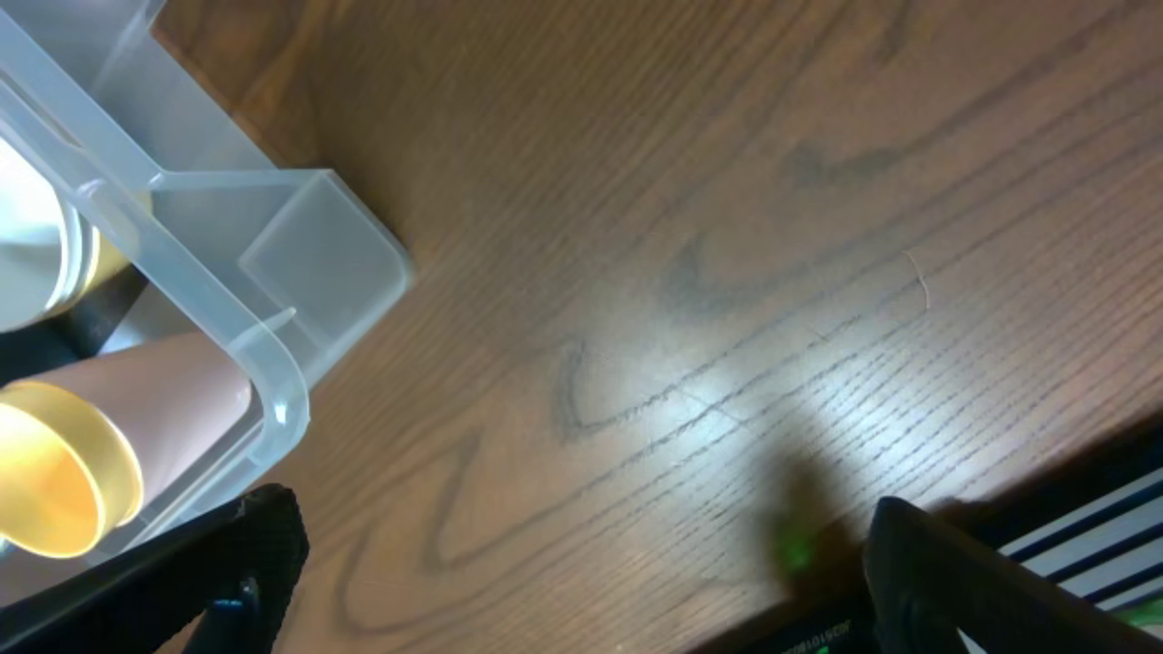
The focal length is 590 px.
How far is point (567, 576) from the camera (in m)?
0.35
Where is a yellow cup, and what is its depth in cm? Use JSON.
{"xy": [69, 471], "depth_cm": 22.5}
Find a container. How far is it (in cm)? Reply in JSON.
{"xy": [257, 242], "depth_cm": 30.0}
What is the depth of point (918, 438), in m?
0.28
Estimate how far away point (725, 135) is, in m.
0.25
